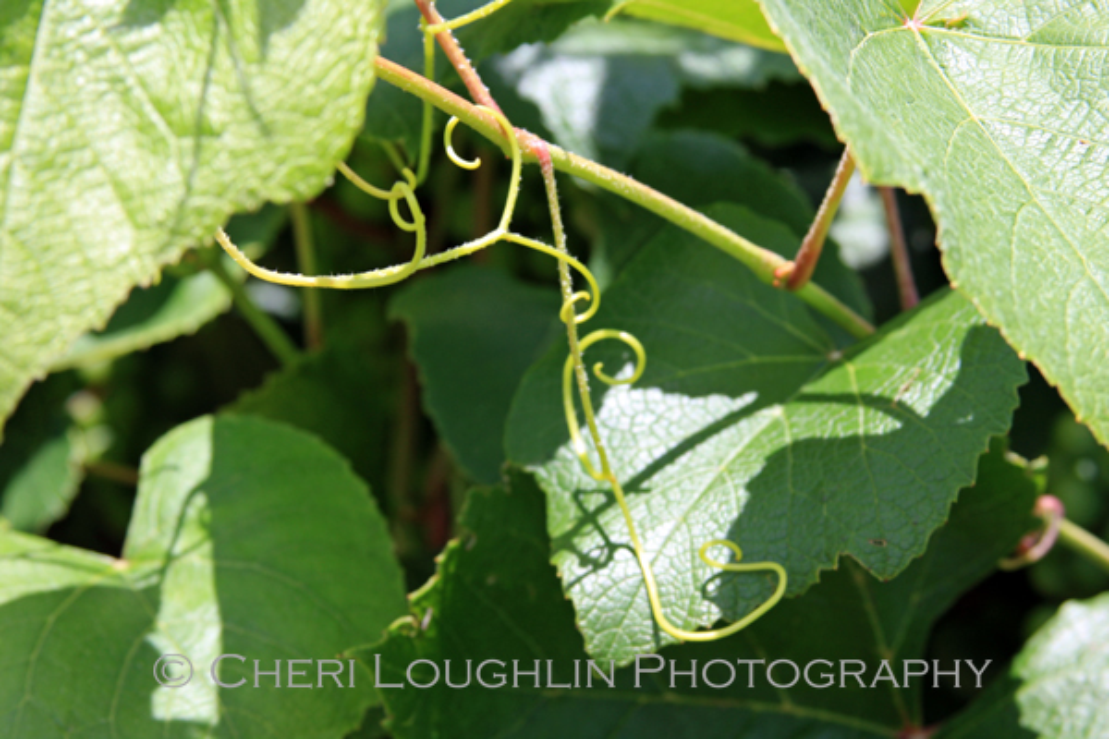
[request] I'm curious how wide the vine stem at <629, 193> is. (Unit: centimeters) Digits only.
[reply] 0.4
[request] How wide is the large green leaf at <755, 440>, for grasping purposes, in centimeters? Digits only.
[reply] 9.9
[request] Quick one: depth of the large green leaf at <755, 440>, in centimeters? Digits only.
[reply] 28.2
